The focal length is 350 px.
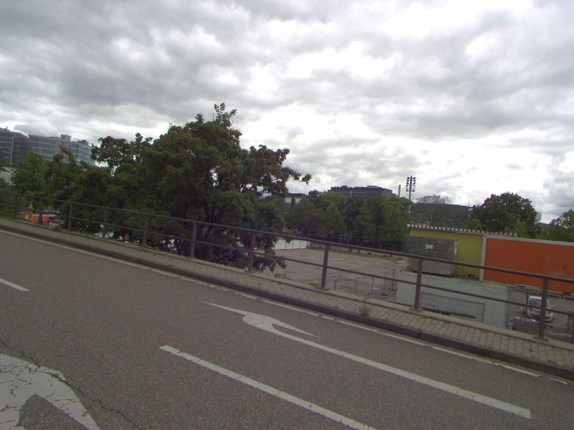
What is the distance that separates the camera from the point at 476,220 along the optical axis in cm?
7191

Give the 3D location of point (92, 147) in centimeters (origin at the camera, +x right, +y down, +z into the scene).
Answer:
(-874, -295, 1649)

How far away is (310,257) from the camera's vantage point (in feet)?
198

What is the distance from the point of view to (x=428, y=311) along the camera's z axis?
19715mm

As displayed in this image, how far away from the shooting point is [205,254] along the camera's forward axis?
13108 mm

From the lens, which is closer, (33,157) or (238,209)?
(238,209)

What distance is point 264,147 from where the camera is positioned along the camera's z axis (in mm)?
15675

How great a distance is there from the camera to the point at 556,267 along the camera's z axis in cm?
1770

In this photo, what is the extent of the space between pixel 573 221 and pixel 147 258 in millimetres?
77336

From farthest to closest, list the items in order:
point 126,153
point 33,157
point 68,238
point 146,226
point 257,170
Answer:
point 33,157 → point 126,153 → point 257,170 → point 68,238 → point 146,226

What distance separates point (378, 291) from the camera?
3254cm

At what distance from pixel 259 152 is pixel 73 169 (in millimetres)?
7799

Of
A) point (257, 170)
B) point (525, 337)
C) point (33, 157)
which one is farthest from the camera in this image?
point (33, 157)

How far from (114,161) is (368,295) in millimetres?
21822

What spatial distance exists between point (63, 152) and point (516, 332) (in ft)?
81.6

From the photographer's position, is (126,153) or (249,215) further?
(126,153)

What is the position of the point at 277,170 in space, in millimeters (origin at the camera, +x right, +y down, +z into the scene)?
(-359, -1692, 13972)

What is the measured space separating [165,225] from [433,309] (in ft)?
49.4

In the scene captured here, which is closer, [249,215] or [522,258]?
[249,215]

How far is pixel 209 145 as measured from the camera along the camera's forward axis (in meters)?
12.8

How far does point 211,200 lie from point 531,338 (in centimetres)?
1950

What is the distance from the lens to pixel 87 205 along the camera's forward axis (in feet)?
46.5

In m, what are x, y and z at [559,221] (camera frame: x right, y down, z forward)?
(52.11, 1.18, 65.17)
